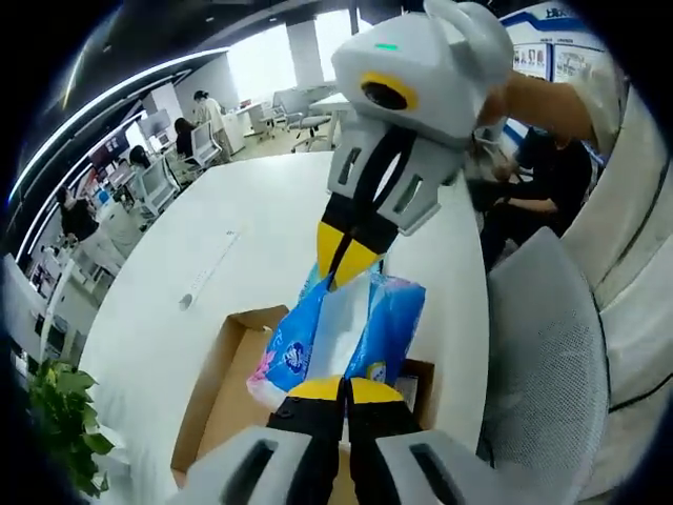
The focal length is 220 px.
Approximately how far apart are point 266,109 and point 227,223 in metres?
4.174

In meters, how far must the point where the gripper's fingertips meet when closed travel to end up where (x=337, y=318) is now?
0.029

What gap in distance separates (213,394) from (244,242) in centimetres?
35.0

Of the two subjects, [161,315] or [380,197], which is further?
[161,315]

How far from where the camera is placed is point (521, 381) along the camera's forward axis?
0.721ft

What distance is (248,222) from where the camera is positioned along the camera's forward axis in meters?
0.537

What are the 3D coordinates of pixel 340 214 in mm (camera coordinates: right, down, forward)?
(-5, -40, 143)

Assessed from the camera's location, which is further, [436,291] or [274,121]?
[274,121]

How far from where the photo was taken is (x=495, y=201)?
93.7 centimetres

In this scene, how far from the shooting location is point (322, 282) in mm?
157

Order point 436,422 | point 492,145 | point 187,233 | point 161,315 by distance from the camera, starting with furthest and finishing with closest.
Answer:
point 492,145 → point 187,233 → point 161,315 → point 436,422

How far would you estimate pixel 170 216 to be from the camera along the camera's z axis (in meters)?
0.673

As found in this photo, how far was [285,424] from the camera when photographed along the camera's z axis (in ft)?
0.205

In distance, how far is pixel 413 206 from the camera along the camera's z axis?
4.90 inches

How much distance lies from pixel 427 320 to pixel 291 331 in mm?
256

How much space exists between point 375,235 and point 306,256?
0.316 m

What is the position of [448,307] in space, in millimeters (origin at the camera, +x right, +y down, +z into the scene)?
(167, 55, 336)

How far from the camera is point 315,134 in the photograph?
2757mm

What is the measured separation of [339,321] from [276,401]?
66 mm

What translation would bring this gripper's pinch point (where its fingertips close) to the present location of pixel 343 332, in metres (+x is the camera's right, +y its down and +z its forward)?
(0.000, -0.014, 0.012)

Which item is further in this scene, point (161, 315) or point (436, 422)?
point (161, 315)

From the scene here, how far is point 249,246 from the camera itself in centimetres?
47.8

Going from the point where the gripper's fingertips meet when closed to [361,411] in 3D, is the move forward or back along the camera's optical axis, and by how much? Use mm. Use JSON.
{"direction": "back", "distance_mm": 52}

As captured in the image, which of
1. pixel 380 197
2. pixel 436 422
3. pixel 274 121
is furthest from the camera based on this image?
pixel 274 121

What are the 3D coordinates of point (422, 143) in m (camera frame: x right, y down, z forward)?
(0.044, -0.078, 0.109)

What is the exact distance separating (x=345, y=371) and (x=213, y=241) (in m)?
0.551

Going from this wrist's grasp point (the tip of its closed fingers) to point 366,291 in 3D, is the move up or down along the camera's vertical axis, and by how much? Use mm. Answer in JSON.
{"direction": "up", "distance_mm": 38}
